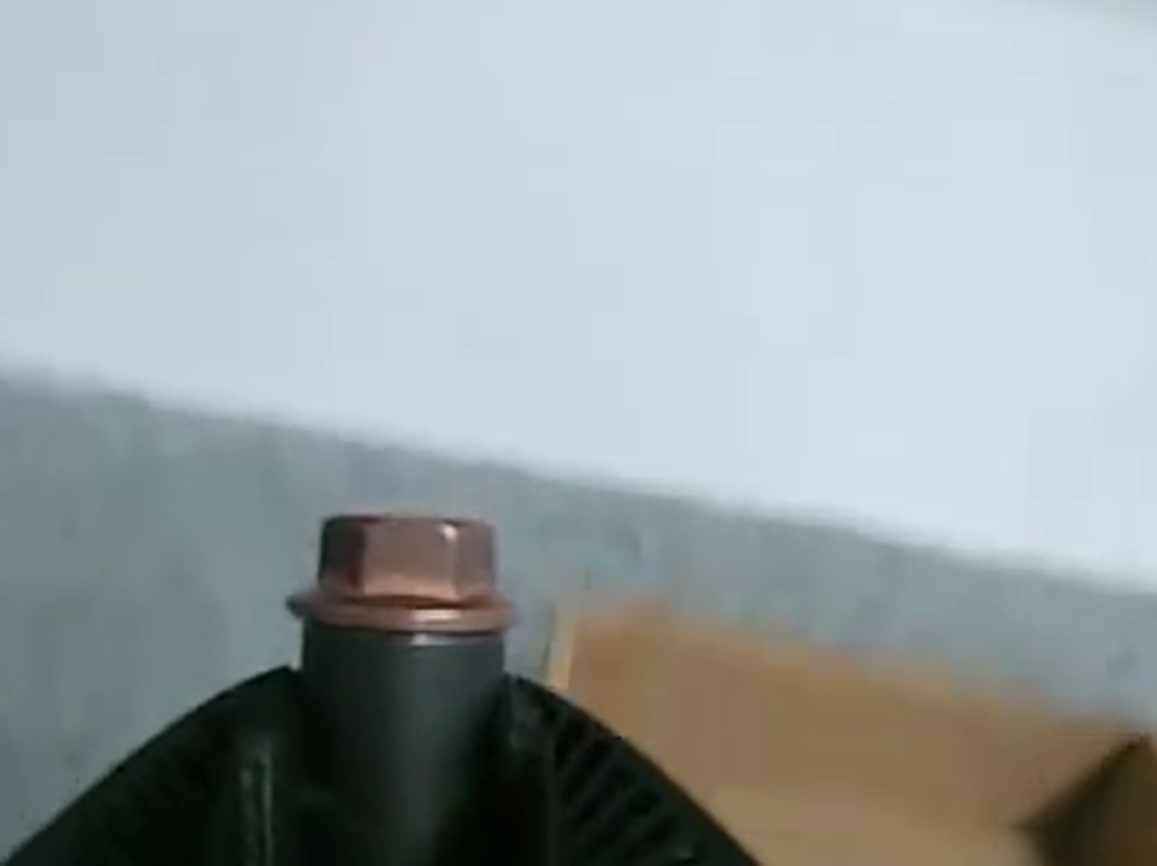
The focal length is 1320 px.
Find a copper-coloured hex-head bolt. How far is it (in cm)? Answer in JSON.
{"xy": [390, 572], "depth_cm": 11.4}
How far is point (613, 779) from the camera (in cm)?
11.0
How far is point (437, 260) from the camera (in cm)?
44.9
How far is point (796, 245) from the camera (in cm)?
44.1
